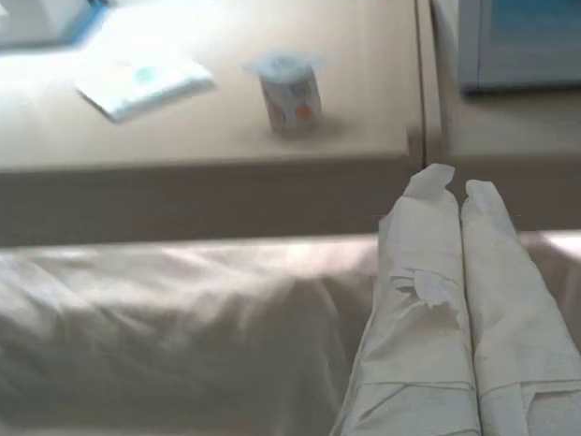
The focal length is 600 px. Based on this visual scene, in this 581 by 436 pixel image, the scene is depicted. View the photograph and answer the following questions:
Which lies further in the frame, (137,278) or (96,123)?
(137,278)

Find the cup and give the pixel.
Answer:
(289, 93)

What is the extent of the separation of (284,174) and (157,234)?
0.514ft

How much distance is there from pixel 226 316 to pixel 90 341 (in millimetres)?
212

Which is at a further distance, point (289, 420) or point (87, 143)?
point (289, 420)

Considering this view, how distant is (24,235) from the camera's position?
675 millimetres

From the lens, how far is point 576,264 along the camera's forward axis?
0.761 meters

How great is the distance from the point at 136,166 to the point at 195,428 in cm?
49.4

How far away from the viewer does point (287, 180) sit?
588mm

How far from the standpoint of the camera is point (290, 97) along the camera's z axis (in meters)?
0.581

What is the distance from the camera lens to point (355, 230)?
0.620 meters

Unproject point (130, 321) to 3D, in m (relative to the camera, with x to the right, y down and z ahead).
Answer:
(-0.225, 0.151, 0.926)

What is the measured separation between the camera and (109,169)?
1.992 feet

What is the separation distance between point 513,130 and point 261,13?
0.466m

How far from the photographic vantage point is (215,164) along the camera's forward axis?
1.927ft

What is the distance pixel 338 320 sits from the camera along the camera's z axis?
33.53 inches

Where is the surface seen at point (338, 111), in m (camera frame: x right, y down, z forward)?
(0.051, -0.108, 0.631)
